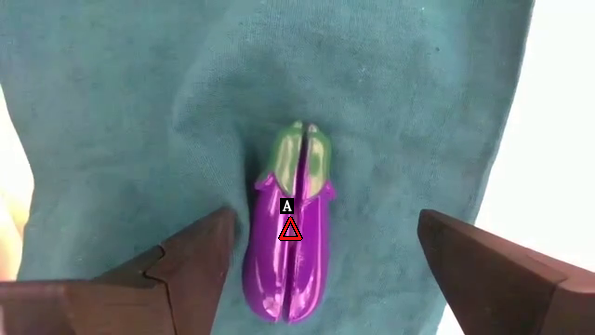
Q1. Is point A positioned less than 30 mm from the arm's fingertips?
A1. yes

